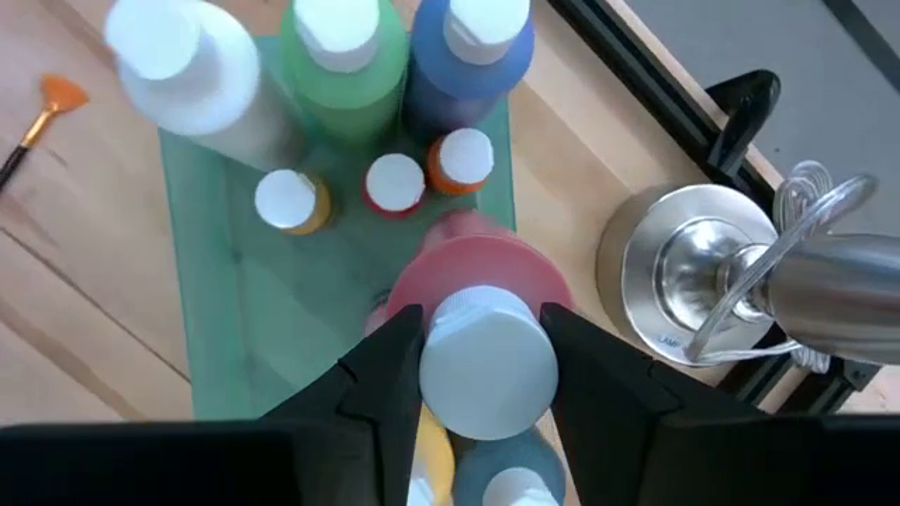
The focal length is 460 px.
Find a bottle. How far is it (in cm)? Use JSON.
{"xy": [345, 44], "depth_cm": 14.9}
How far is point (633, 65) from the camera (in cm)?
31.7
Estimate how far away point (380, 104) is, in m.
0.188
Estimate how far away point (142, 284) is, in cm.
29.6
